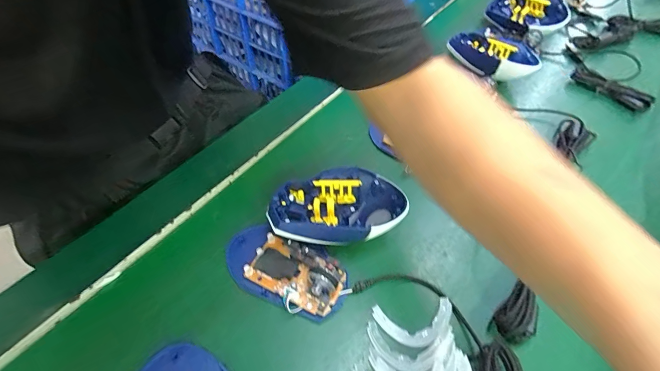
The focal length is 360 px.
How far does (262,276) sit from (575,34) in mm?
616

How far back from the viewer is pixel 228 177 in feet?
1.224

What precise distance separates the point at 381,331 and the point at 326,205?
0.384 ft

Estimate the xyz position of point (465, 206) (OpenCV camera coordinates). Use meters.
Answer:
(0.077, 0.012, 0.202)

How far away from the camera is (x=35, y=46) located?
198 mm

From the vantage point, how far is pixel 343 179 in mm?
336

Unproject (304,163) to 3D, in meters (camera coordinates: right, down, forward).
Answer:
(-0.028, -0.024, 0.397)

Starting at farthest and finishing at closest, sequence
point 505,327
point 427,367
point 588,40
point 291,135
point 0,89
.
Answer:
point 588,40
point 291,135
point 505,327
point 427,367
point 0,89

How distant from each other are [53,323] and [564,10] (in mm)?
712

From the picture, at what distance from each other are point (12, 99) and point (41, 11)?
52 mm

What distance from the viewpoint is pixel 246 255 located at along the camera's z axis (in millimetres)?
318

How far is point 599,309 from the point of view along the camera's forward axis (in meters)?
0.131

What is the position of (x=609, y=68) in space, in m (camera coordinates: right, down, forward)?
(0.390, -0.163, 0.496)

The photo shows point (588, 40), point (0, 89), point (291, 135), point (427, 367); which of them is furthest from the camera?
point (588, 40)

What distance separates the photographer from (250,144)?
390mm

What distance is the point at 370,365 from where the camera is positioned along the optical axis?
0.875 ft

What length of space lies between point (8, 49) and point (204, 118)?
0.872 ft

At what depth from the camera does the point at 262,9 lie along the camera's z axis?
0.602 m

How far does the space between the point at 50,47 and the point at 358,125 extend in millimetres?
288

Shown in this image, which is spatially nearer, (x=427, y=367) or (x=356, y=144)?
(x=427, y=367)

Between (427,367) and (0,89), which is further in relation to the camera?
(427,367)

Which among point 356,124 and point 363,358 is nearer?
point 363,358

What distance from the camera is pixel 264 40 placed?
64.7 centimetres
